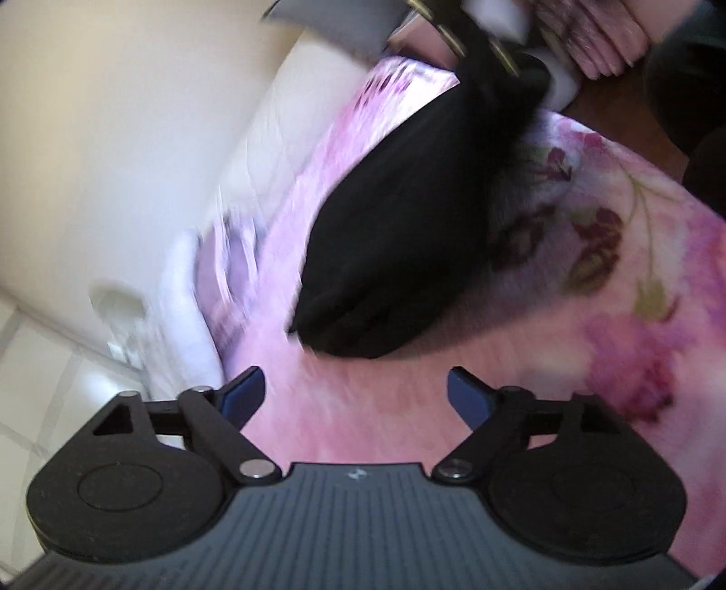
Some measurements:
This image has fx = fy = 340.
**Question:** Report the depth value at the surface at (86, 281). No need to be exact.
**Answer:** Roughly 137 centimetres from the viewpoint.

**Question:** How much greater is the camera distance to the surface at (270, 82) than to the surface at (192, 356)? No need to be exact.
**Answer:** The gap is 24 centimetres.

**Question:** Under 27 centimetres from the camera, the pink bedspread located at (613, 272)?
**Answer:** Yes

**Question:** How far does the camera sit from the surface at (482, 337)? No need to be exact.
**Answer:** That's 20 centimetres.

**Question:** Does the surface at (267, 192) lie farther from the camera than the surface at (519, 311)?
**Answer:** Yes

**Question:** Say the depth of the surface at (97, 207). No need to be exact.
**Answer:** Somewhere near 118 centimetres.

